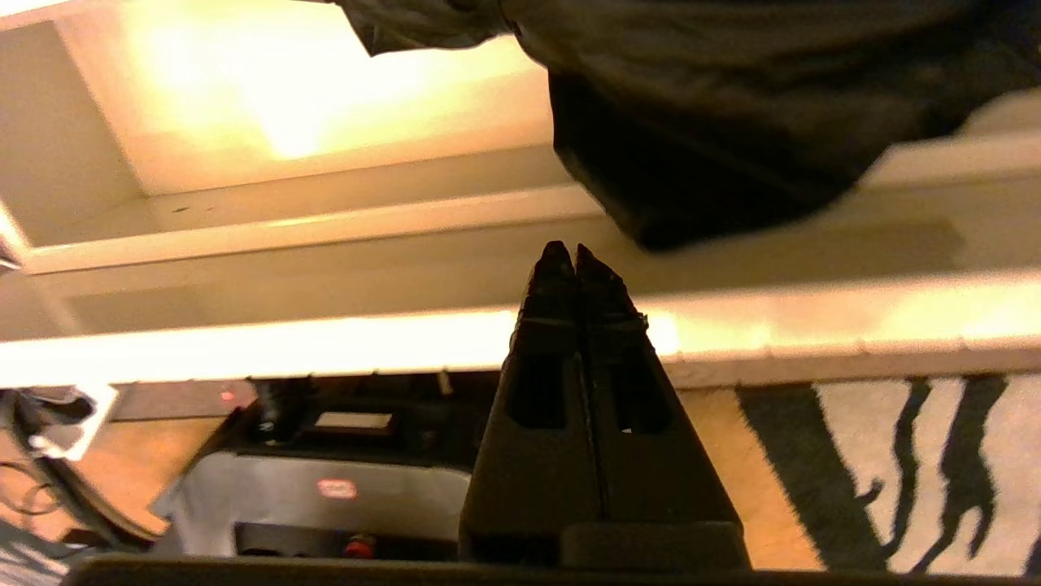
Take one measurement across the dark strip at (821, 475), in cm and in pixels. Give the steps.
True size ≈ 7.7 cm
Edges: (786, 490), (844, 466)
Size in pixels = √((844 - 786)² + (490 - 466)²) = 63 px
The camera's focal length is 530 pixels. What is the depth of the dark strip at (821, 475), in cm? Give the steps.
Depth = focal length × true size / size in pixels = 530 × 7.7 / 63 = 64.8 cm
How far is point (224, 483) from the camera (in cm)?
45.5
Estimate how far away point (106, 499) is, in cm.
84.7
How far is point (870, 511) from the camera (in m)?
0.664
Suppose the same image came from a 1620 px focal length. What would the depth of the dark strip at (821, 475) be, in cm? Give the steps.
Depth = focal length × true size / size in pixels = 1620 × 7.7 / 63 = 198.0 cm
